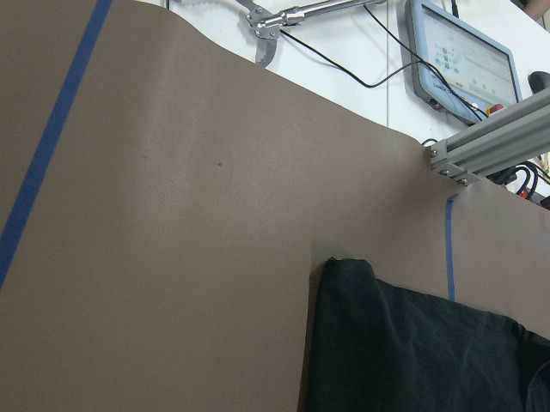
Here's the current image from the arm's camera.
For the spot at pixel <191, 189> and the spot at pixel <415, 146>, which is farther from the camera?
spot at pixel <415, 146>
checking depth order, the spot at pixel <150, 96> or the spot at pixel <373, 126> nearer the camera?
spot at pixel <150, 96>
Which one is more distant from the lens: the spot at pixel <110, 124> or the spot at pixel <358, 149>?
spot at pixel <358, 149>
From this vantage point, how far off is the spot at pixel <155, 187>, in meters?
0.297
